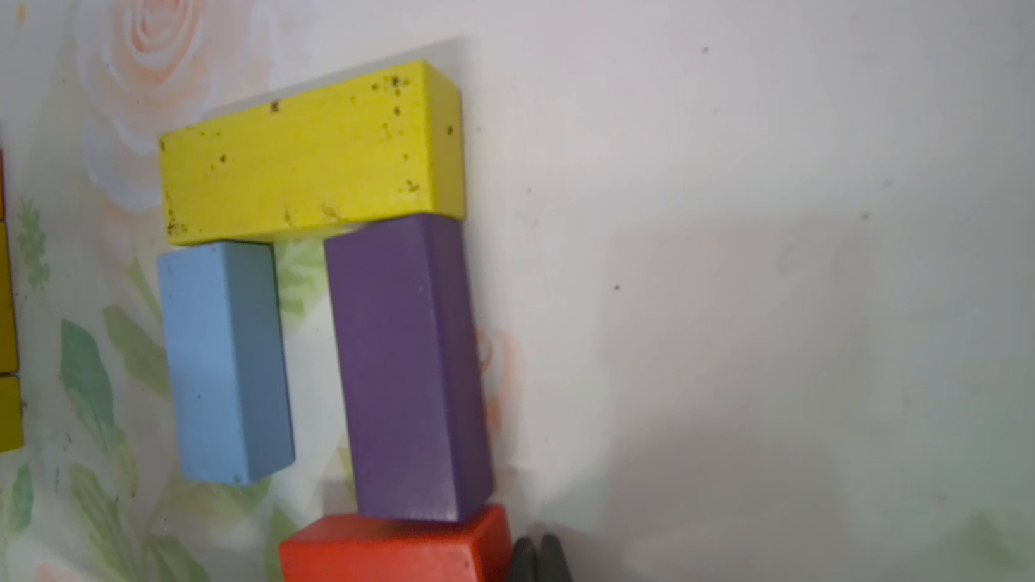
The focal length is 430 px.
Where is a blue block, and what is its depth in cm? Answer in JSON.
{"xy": [219, 278], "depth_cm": 11.2}
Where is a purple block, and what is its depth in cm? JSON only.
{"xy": [396, 267], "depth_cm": 9.1}
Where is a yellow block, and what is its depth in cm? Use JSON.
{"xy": [341, 154], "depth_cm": 9.5}
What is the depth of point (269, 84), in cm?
12.0
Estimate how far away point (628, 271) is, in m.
0.088
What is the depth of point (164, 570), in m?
0.155
